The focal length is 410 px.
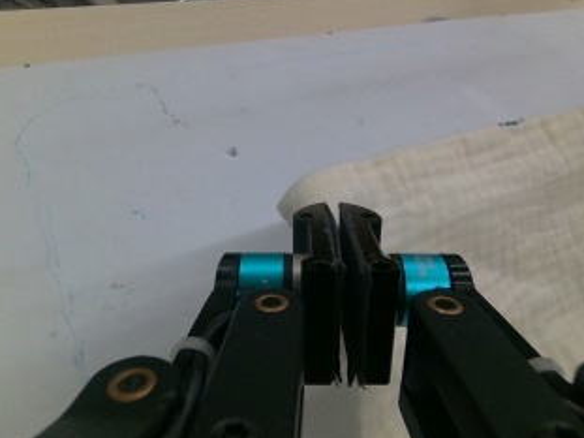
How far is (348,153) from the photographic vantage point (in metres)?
0.23

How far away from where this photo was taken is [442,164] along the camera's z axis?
165mm

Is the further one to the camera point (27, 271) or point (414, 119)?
point (414, 119)

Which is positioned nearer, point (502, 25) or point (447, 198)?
point (447, 198)

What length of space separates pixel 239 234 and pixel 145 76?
4.67 inches

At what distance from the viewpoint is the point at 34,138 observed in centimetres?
19.1

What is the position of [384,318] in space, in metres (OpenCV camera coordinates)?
(0.018, 0.019, 0.080)

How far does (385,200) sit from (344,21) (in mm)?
228

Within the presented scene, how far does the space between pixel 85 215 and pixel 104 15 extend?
0.525ft

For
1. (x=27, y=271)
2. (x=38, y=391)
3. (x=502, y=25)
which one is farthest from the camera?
(x=502, y=25)

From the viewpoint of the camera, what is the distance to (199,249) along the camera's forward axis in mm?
175

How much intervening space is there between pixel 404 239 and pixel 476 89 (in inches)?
7.67

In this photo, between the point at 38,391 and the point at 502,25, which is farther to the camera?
the point at 502,25

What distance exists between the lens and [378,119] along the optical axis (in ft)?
0.83

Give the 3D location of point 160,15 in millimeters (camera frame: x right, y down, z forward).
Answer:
(-89, -137, 274)

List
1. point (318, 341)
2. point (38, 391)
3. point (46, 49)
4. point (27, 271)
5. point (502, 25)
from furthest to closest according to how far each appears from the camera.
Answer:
point (502, 25)
point (46, 49)
point (27, 271)
point (38, 391)
point (318, 341)

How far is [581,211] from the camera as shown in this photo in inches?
8.05

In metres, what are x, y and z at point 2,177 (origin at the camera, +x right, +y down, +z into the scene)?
(-0.125, -0.018, 0.175)

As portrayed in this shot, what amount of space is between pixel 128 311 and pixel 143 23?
200 mm

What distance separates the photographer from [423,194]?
0.16m

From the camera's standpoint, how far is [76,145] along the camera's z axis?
0.636 feet

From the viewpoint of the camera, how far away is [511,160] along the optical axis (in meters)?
0.18

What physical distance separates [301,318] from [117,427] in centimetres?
3.1
